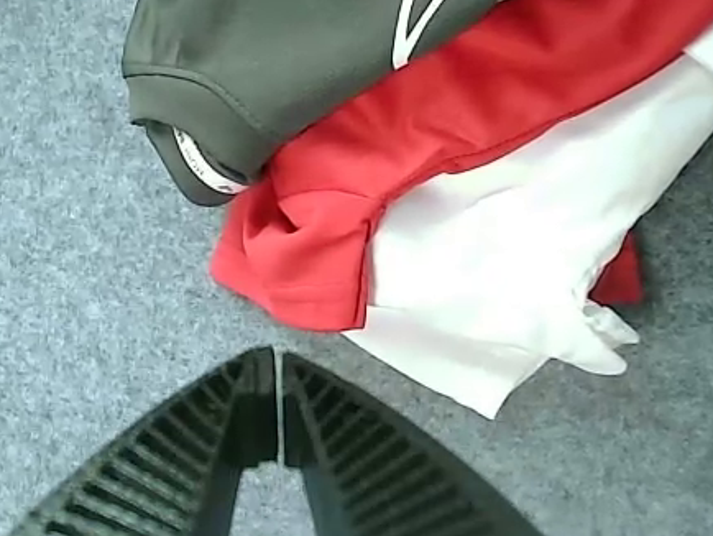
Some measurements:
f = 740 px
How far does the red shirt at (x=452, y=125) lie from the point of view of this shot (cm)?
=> 23.1
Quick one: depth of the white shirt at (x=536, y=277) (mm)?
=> 237
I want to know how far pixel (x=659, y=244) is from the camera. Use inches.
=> 10.6
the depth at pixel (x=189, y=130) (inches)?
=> 10.2
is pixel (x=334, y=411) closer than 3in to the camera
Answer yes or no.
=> No
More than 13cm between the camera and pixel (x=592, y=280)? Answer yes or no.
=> Yes
